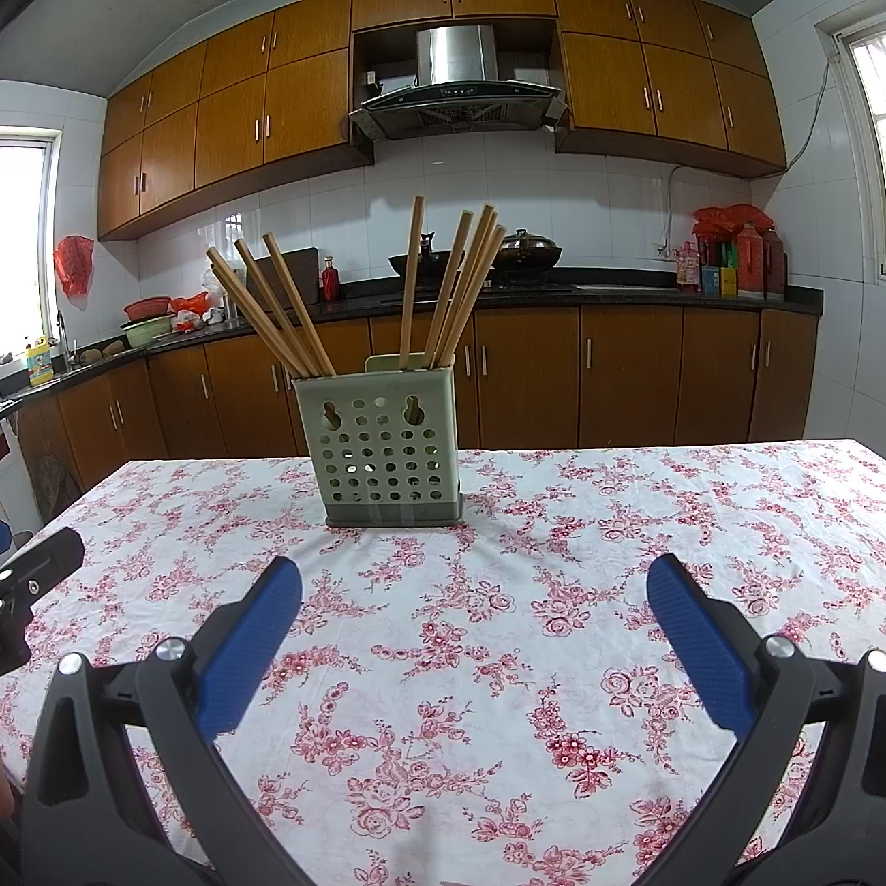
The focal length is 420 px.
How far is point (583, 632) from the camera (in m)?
0.24
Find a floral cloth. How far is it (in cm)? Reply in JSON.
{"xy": [475, 703], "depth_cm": 19.8}
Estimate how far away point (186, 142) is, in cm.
123.6
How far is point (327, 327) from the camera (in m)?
1.42
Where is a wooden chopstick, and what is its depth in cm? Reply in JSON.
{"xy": [270, 241], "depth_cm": 26.0}
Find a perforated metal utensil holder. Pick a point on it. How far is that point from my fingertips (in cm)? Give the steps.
Where the fingertips would meet: pixel (478, 560), depth ≈ 12.9 cm
Perforated metal utensil holder: pixel (380, 429), depth ≈ 33.1 cm
Ahead = object depth - fingertip depth = 33.1 - 12.9 = 20.2 cm
Right of the fingertips ≈ -7.7 cm
Down from the fingertips ≈ -4.9 cm
Total distance = sqrt(ahead^2 + right^2 + down^2) = sqrt(20.2^2 + (-7.7)^2 + (-4.9)^2) = 22.2 cm
